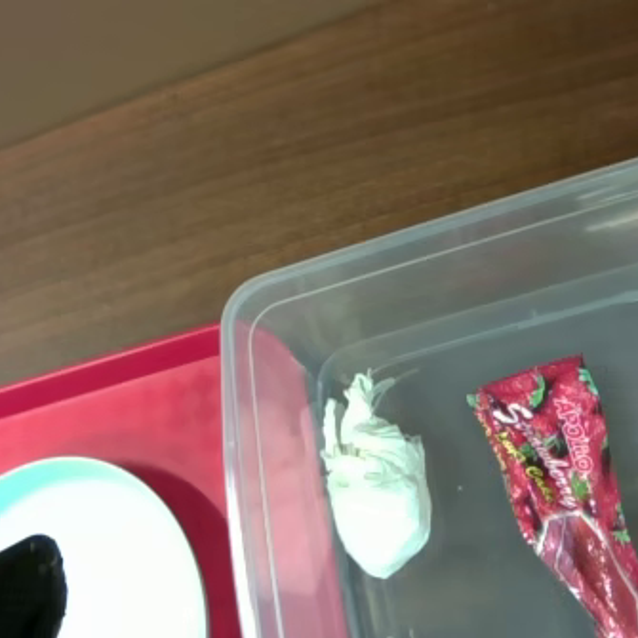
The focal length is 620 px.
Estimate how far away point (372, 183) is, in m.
0.373
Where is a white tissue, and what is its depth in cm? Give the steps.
Pixel: (372, 456)
Endpoints: (359, 374), (392, 573)
Apparent size = sqrt((392 - 359)^2 + (573 - 374)^2) = 202 px
Actual size: about 9.0 cm
Distance = focal length * actual size / apparent size = 620 * 9.0 / 202 = 27.6 cm
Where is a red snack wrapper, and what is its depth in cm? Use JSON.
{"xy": [538, 408], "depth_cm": 28.2}
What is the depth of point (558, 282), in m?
0.291
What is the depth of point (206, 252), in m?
0.386
